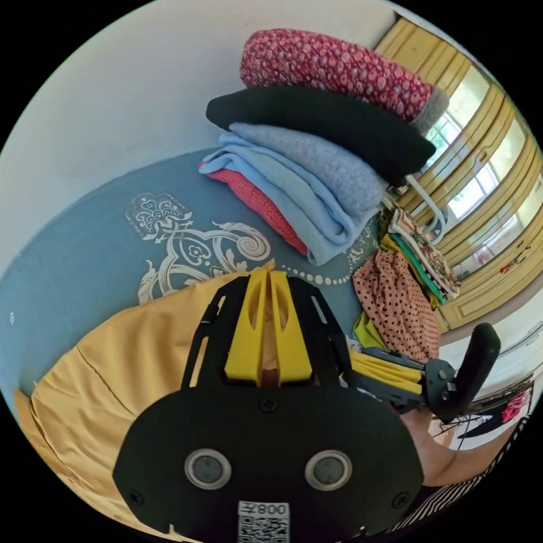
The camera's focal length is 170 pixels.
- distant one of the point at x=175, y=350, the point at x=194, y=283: the point at x=194, y=283
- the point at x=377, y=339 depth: 6.7 inches
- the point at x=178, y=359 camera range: 3.7 inches
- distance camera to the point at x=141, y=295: 4.0 inches
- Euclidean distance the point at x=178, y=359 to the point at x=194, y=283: 2.3 inches
